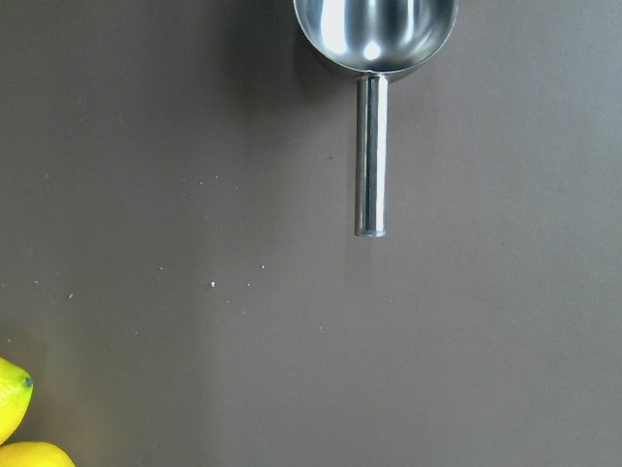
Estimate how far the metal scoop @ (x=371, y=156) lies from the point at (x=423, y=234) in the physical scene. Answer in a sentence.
My estimate is 8.8 cm.
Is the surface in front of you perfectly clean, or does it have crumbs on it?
It has a few small pale crumbs or specks scattered on it.
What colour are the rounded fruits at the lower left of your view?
They are yellow.
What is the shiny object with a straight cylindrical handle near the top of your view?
It is a metal scoop.
